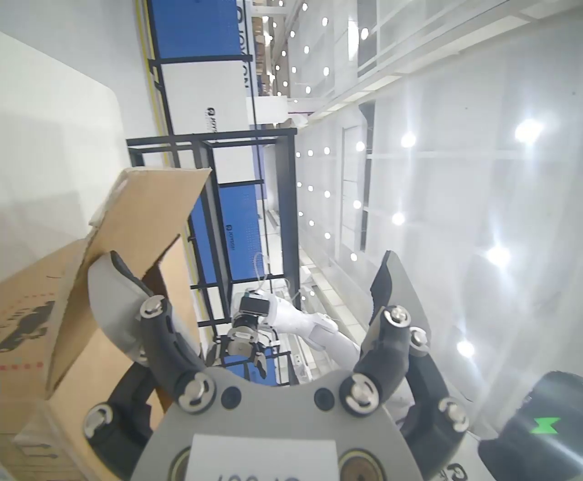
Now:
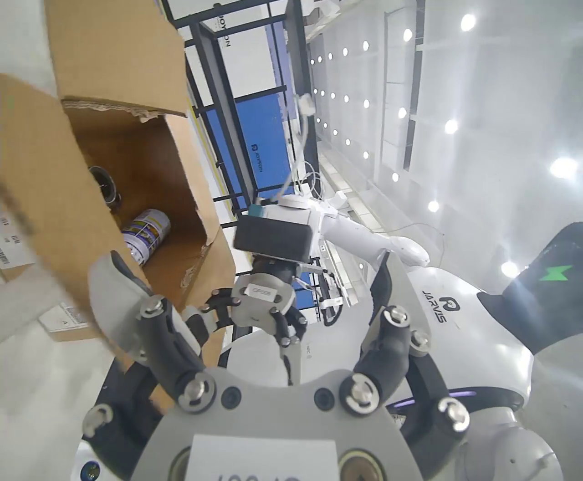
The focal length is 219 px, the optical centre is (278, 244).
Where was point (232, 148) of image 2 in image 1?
[214, 248]
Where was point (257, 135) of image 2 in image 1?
[232, 217]
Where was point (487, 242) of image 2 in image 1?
[441, 321]
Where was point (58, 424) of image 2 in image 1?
out of view
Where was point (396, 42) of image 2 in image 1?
[351, 151]
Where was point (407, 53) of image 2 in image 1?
[360, 160]
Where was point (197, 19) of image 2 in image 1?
[200, 138]
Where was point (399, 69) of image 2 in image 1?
[354, 170]
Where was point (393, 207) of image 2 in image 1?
[354, 285]
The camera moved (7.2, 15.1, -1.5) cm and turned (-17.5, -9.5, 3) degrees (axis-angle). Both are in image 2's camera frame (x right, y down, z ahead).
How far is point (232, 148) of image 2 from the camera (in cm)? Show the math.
Match in image 1: (214, 248)
Lens distortion: small
Without the rotation = (214, 248) rotated by (17.5, 9.5, -3) degrees = (249, 183)
Shift in y = 183 - 148 = 35 px
Pixels from centre = 183 - 244 = -61 px
Depth = (focal length * move down - pixels from centre * move ahead) / shift = (219 * 15.1 - (-61) * (-1.5)) / 35 = (3306.9 - 91.5) / 35 = 3215.4 / 35 = 91.9 cm
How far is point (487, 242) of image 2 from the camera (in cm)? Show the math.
Match in image 1: (441, 321)
Lens distortion: too large to triangulate
Estimated depth: about 393.2 cm
